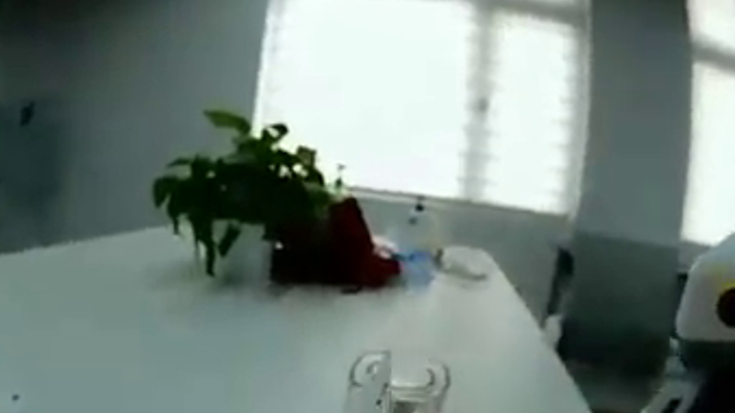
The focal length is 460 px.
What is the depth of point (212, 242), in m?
0.881
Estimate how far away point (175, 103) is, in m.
2.491
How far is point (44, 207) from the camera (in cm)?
275.3
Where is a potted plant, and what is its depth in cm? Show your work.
Pixel: (251, 198)
Edges: (192, 237), (284, 148)
Size in pixels = √((284 − 192)² + (237 − 148)²) = 128 px
Physical size ≈ 26.3 cm
Depth = focal length × physical size ÷ size in pixels = 460 × 26.3 ÷ 128 = 94.5 cm
